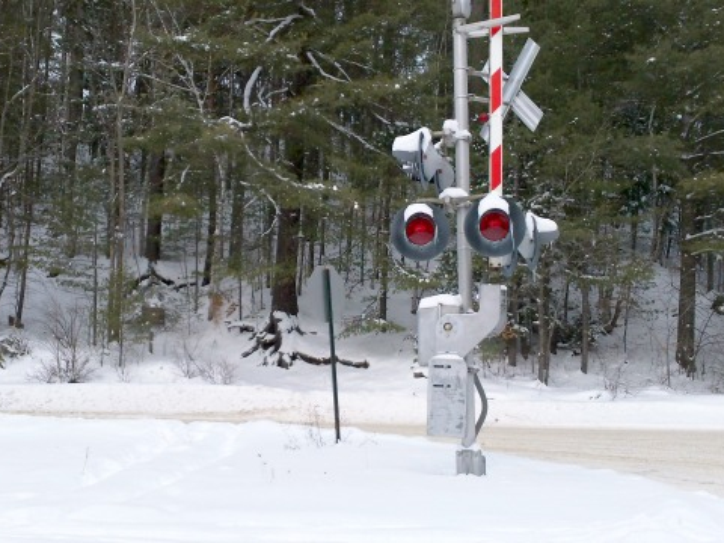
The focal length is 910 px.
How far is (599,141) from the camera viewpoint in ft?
70.0

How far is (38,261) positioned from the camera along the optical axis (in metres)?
28.0

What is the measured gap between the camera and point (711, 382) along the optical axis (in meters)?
24.3

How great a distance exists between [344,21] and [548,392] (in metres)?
10.9

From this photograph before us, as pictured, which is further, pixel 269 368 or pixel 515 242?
pixel 269 368

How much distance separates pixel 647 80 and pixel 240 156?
10.2m

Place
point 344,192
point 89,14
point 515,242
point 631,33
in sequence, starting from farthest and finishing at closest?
point 89,14 > point 631,33 > point 344,192 > point 515,242

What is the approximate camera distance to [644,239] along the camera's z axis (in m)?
32.5

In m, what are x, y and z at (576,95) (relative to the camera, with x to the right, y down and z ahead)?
(5.27, -4.31, 22.49)

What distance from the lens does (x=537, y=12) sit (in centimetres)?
2450

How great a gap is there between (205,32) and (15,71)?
31.7ft

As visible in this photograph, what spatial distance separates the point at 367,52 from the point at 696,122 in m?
9.14

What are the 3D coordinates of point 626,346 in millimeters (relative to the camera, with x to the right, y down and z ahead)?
(7972, 2251, 27685)

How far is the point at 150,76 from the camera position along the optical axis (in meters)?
24.8

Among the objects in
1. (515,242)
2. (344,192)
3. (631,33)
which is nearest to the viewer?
(515,242)

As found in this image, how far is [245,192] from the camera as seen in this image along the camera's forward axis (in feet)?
85.7

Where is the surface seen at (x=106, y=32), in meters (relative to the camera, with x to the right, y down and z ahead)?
(-9.58, -8.96, 33.60)

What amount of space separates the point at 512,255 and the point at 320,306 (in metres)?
3.75

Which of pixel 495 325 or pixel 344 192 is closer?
pixel 495 325

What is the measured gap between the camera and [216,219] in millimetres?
27743

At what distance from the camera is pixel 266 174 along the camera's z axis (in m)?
21.9

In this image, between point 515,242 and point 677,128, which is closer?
point 515,242

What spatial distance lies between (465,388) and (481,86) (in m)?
12.2
